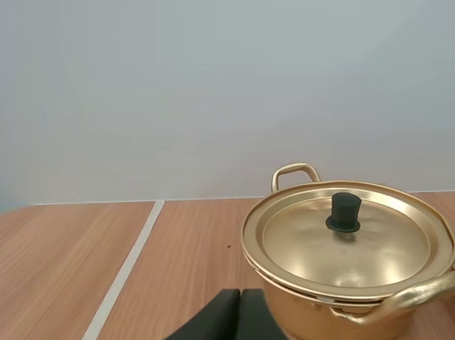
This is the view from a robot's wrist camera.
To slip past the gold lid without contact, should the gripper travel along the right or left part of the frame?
left
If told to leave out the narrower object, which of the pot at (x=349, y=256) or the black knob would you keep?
the pot
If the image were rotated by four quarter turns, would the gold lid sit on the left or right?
right
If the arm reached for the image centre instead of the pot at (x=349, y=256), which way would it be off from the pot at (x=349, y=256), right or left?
left
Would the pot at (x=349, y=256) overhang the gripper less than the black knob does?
no
